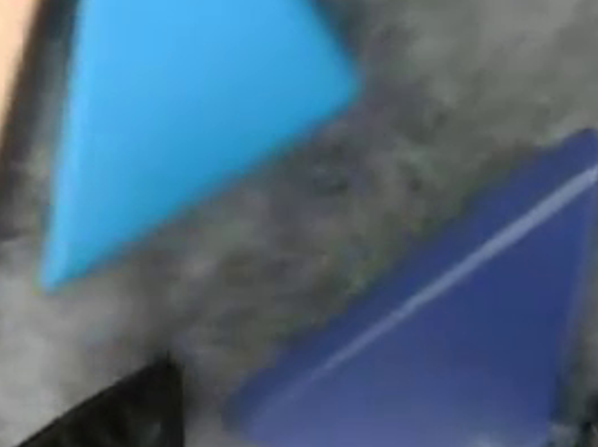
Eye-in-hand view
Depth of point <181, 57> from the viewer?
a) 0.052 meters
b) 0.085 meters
b
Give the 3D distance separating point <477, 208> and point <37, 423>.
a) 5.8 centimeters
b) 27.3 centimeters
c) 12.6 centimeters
a
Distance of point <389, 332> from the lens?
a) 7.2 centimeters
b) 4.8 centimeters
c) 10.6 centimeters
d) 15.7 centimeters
c
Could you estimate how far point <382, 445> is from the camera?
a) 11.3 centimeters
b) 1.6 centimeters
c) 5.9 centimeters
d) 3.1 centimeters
a
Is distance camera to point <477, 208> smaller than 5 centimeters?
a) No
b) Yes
a
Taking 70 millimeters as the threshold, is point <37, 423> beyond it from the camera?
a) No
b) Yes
b
